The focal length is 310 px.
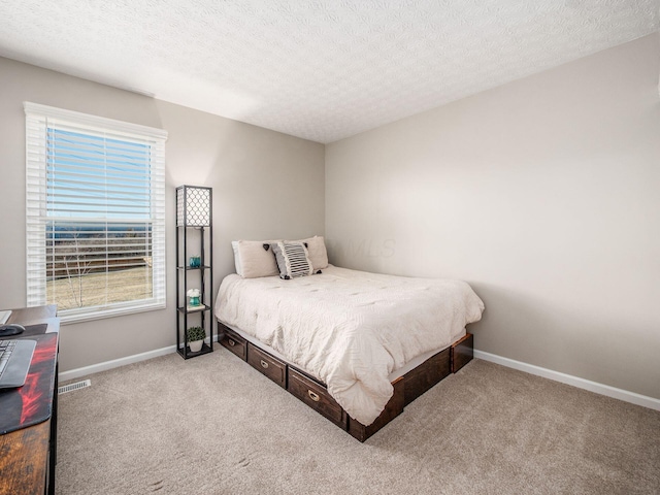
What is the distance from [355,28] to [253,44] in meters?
0.72

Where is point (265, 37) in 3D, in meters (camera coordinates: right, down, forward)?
(-0.44, -1.42, 2.08)

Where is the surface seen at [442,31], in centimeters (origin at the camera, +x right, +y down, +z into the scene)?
(75, -143, 203)

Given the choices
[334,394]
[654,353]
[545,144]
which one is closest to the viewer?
[334,394]

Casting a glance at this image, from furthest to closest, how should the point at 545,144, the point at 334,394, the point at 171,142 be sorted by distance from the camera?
the point at 171,142 > the point at 545,144 > the point at 334,394

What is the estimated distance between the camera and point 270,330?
7.88ft

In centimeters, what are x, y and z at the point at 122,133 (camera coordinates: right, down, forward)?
(-189, -104, 279)

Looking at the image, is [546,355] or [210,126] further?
[210,126]

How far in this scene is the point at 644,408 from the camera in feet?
7.01

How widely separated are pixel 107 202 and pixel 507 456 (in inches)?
138

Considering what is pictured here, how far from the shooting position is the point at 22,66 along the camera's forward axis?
7.67 ft

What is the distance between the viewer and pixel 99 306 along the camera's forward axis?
2723 millimetres

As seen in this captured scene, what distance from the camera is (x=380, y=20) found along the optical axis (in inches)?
75.6

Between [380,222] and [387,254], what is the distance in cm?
41

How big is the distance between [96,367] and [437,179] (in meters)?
3.67

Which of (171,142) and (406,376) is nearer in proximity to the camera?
(406,376)

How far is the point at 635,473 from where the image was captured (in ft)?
5.17

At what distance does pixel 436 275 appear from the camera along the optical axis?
3.25 meters

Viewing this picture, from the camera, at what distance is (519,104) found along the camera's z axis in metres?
2.68

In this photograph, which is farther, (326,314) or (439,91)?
(439,91)

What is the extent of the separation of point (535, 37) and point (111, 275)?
12.7ft

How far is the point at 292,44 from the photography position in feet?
7.08

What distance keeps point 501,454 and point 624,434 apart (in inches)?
33.4
